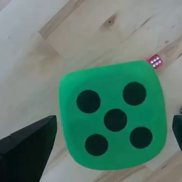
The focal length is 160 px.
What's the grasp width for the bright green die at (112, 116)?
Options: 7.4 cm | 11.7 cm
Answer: 7.4 cm
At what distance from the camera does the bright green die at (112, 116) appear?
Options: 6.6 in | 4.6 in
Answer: 4.6 in
